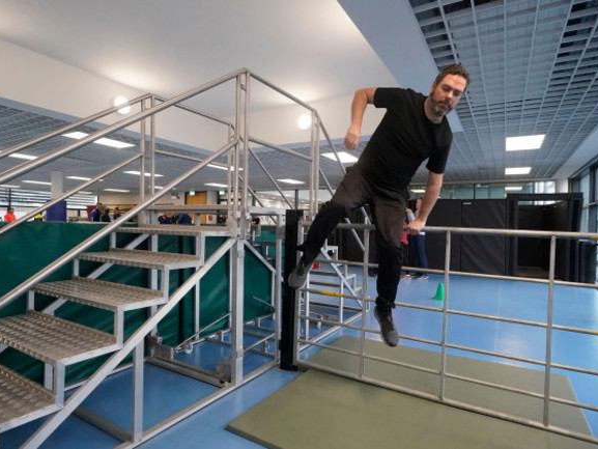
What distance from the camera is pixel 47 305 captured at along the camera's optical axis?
8.81ft

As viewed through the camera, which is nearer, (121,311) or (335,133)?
(121,311)

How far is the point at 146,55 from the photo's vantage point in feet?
16.1

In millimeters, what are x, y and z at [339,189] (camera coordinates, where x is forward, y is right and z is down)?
(2458, 282, -245)

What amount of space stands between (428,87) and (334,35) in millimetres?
1297

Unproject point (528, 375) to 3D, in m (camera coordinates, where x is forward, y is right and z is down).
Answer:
(3.06, 1.99, 1.31)

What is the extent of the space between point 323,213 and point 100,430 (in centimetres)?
198

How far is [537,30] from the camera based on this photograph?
116 inches

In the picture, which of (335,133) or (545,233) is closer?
(545,233)

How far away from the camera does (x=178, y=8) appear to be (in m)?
3.82

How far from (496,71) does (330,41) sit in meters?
1.96

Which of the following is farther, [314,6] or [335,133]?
[335,133]

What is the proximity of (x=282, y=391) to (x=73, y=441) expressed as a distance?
135 cm

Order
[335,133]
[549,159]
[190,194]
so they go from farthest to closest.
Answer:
1. [190,194]
2. [549,159]
3. [335,133]

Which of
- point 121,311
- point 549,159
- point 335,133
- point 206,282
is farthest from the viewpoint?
point 549,159

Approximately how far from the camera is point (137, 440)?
82.0 inches

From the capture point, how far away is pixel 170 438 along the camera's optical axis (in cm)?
217

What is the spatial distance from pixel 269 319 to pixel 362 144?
15.5ft

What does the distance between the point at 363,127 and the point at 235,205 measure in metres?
4.17

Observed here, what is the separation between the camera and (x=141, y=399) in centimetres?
210

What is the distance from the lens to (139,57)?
16.3 feet

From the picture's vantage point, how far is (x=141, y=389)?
2.13 m

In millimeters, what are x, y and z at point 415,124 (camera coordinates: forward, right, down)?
(2256, 742, -636)
